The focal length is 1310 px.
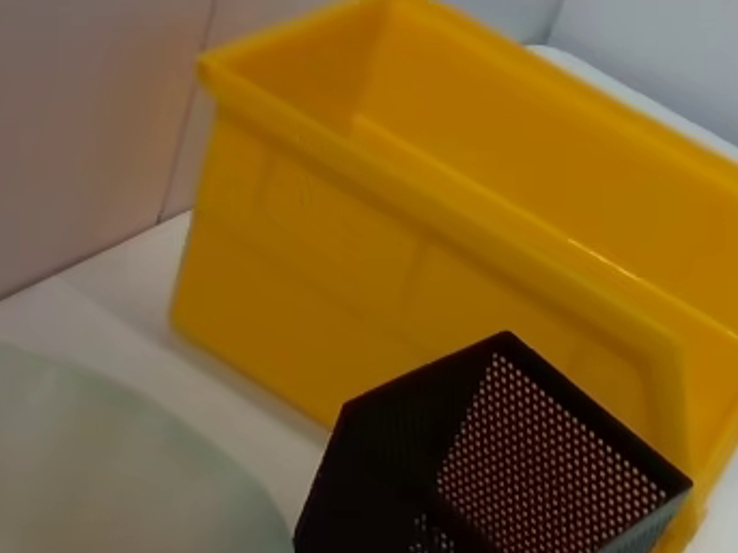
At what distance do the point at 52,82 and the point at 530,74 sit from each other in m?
0.184

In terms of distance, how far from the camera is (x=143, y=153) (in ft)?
1.711

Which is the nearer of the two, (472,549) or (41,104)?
(472,549)

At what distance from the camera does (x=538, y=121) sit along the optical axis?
0.522m

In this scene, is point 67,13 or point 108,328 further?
point 108,328

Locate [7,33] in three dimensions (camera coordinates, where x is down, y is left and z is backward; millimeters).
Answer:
(-75, 112, -416)

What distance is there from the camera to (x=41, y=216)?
1.593 ft

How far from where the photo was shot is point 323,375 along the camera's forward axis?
47.3 cm

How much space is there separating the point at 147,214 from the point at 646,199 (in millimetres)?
204

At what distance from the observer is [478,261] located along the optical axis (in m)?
0.413

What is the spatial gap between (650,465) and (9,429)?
7.23 inches

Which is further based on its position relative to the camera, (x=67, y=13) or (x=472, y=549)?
(x=67, y=13)

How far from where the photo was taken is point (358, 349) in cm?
45.8

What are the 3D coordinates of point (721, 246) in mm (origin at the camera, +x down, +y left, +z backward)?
(-12, -137, -505)

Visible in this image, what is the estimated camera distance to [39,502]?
0.386m

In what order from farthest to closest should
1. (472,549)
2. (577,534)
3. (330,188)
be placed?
(330,188) → (577,534) → (472,549)

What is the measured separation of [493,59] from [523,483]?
0.665 ft

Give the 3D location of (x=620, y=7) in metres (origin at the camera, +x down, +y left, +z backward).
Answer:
(-0.173, -0.162, -0.847)

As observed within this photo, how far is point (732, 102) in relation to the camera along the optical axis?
32.99 inches

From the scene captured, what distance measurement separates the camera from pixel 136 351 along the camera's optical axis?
1.617 ft

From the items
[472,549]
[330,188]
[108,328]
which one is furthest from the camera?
[108,328]

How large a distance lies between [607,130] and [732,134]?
0.364 meters

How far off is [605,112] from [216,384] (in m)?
0.183
